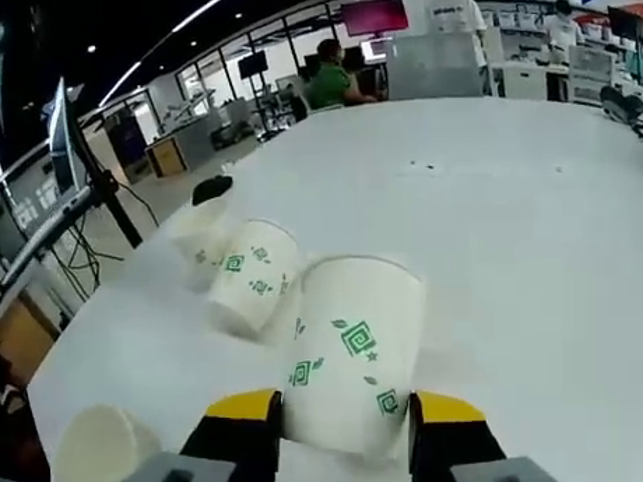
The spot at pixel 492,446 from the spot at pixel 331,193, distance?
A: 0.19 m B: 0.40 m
B
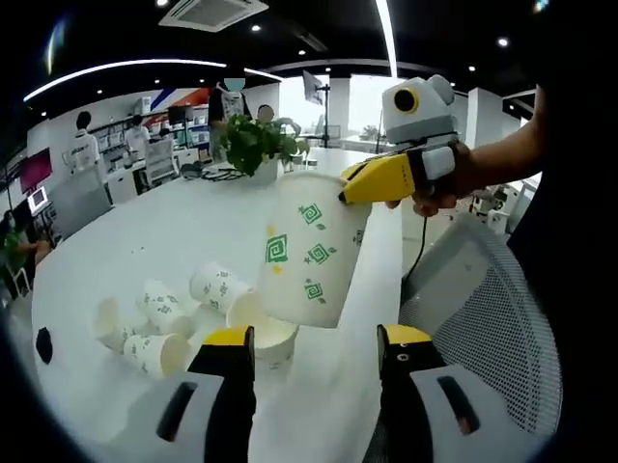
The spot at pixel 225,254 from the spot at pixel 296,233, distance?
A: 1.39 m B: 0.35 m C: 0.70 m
B
